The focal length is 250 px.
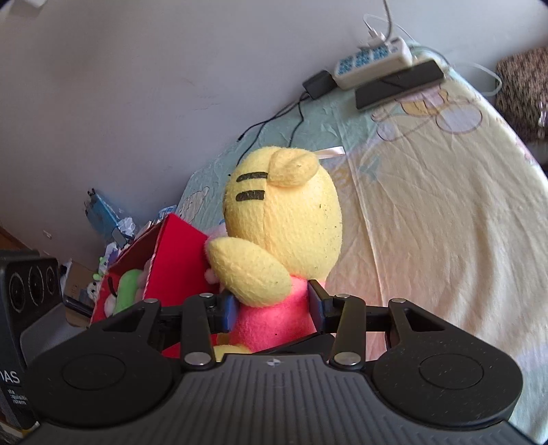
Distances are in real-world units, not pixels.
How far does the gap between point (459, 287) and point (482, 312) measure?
1.26 inches

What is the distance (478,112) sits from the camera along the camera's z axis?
0.22 meters

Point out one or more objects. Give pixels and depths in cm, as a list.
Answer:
- box [102,219]: 95.4 cm
- green toy [127,287]: 37.1 cm

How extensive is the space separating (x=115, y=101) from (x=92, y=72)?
0.419 feet

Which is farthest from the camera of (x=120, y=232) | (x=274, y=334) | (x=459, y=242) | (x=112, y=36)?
(x=120, y=232)

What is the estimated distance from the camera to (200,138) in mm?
695

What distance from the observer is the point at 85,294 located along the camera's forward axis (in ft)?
3.59

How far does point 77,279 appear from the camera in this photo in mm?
1094

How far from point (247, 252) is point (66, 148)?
1049 mm

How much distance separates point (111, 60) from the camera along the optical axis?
0.48 metres

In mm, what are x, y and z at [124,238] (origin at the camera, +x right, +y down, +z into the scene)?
(-590, 66, 877)

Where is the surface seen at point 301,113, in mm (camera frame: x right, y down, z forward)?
(58, -233, 517)

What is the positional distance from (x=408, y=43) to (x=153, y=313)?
0.58 meters

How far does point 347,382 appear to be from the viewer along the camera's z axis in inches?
1.90

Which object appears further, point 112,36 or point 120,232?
point 120,232

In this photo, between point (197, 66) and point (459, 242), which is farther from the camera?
point (197, 66)

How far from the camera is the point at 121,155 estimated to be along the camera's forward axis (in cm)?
75.7

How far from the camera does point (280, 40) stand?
463 millimetres
